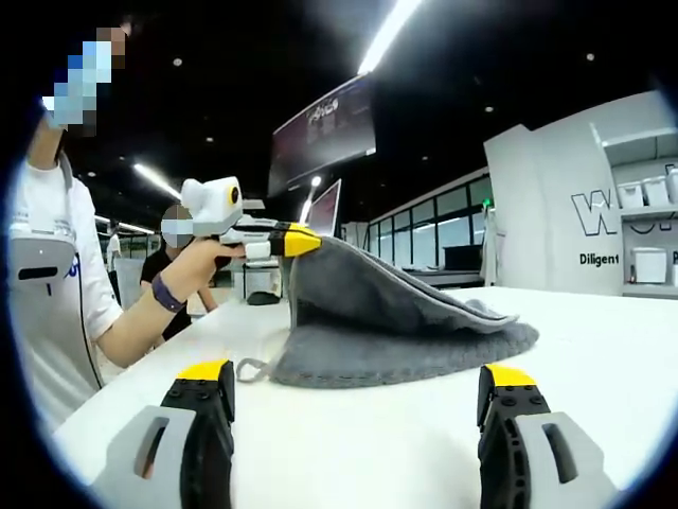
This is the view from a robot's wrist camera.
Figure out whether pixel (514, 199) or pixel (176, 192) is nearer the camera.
Comparing how far pixel (176, 192) and pixel (514, 199) are from the camera, the nearer is pixel (514, 199).

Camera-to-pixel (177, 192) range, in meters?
Pixel (177, 192) sits 3.58 m from the camera.

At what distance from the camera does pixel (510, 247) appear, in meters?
Pixel (510, 247) lies at roughly 2.19 m from the camera.

